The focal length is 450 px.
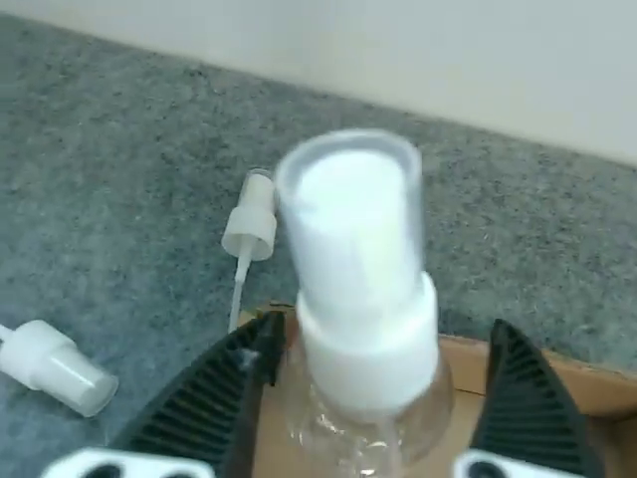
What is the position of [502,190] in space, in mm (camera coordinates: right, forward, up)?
(87, 226, 25)

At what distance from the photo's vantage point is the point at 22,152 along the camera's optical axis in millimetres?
246

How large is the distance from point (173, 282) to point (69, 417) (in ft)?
0.218

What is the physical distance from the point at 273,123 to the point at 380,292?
0.208 meters

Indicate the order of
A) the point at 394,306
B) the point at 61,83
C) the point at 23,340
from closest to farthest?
the point at 394,306, the point at 23,340, the point at 61,83

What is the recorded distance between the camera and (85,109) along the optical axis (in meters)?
0.261

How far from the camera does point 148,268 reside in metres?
0.210

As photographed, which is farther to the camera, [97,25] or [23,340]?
[97,25]

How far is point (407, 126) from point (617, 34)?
103mm

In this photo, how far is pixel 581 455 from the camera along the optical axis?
7.5 cm

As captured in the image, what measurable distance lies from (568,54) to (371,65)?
9.8cm

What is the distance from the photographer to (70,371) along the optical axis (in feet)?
0.566

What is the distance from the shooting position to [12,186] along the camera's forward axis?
235mm

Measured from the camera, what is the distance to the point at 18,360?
0.564ft

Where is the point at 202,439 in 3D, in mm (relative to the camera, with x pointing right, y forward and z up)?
(-23, 82, -36)

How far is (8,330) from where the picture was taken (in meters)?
0.183
